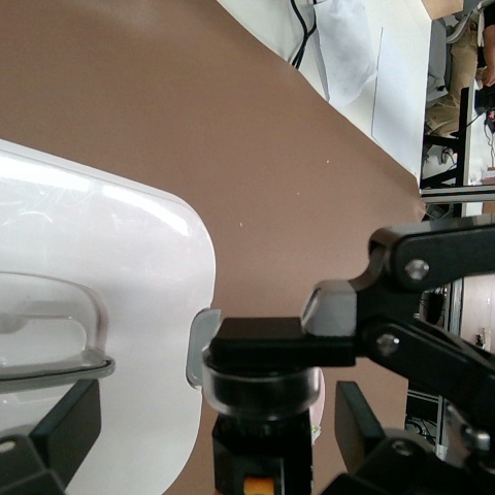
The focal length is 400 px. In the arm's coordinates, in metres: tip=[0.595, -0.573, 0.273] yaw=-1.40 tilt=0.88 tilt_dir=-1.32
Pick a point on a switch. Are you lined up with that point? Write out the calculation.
Switch: pixel (259, 454)
Where the gripper would land, going straight down: (217, 403)
Error right in the picture ≈ -0.001 m
Error up in the picture ≈ -0.014 m
Picture right, in the arm's axes = (cos(yaw), sin(yaw)) = (cos(-1.40), sin(-1.40)) = (0.170, -0.985)
Picture up, in the arm's axes = (-sin(yaw), cos(yaw)) = (0.985, 0.170)
Move = error right × picture right + error up × picture up = -0.001 × (0.170, -0.985) + (-0.014) × (0.985, 0.170) = (-0.014, -0.001) m
Goal = tip + move = (0.595, -0.573) + (-0.014, -0.001) = (0.581, -0.574) m
Length of the move = √((-0.014)² + (-0.001)²) = 0.014 m
Lined up (within 0.02 m)? 0.014 < 0.02, so yes
